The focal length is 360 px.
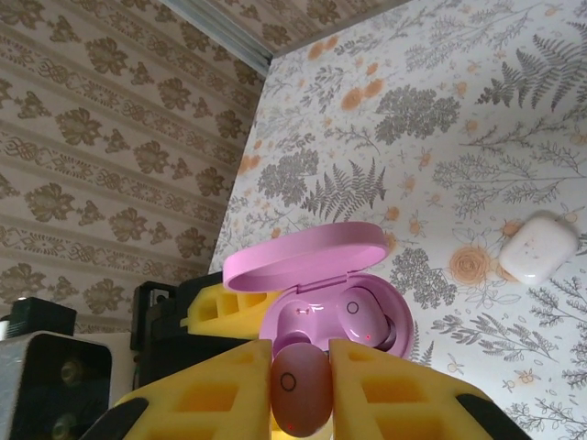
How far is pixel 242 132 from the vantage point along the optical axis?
850 millimetres

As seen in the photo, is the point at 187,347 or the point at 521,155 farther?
the point at 521,155

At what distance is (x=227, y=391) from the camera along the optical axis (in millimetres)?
71

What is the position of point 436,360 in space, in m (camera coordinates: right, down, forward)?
(0.144, 0.145, 0.366)

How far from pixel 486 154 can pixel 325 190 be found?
0.772 ft

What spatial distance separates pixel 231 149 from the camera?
0.834 meters

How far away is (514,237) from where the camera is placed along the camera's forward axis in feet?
1.094

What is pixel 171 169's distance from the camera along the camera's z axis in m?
0.742

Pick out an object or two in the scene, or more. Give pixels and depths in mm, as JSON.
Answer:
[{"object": "small white case", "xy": [539, 248], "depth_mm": 311}]

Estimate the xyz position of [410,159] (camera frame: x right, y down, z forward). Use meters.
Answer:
(0.147, -0.077, 0.461)

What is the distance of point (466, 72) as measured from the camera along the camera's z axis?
439 millimetres

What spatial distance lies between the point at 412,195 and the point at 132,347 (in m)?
0.360

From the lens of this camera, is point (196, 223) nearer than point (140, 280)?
No

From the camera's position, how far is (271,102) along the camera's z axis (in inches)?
29.52

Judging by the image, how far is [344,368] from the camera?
0.073m

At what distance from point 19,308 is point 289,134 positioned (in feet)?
1.754

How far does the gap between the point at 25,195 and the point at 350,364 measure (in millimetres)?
687

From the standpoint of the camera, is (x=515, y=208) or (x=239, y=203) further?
(x=239, y=203)
